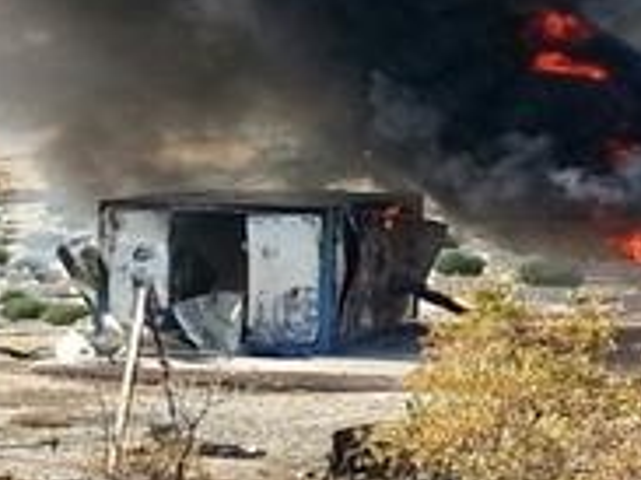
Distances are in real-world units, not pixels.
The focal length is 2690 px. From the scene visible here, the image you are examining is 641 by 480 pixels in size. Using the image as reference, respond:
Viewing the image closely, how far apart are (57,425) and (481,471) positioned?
11.2m

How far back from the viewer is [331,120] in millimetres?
39795

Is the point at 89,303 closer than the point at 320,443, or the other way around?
the point at 320,443

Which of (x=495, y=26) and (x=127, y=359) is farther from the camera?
(x=495, y=26)

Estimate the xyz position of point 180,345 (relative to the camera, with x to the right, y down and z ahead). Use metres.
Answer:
(-1.84, 1.39, 35.88)

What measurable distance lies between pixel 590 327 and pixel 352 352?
1405 centimetres

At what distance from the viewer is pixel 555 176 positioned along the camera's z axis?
36.7 m

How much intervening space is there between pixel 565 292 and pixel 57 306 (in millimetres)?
7987

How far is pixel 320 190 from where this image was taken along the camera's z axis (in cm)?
4009

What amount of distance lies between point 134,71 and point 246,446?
42.1 ft

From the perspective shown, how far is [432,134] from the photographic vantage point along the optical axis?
37136 mm

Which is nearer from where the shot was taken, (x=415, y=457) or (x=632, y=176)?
(x=415, y=457)

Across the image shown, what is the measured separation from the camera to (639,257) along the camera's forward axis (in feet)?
123

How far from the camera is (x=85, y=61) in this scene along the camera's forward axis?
41.2 meters

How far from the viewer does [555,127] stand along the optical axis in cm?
3690

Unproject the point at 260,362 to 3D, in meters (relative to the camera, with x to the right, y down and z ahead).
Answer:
(-0.76, 1.59, 35.05)

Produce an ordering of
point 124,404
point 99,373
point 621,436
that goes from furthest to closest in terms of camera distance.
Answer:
point 99,373 > point 124,404 > point 621,436

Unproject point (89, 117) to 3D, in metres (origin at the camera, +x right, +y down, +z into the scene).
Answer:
(-3.54, -1.89, 41.97)

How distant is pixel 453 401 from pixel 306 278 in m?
14.1

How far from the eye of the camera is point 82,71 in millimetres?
41382

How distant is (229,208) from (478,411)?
1535cm

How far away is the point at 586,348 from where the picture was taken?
22.3 m

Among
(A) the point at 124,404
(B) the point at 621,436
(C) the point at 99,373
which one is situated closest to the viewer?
(B) the point at 621,436
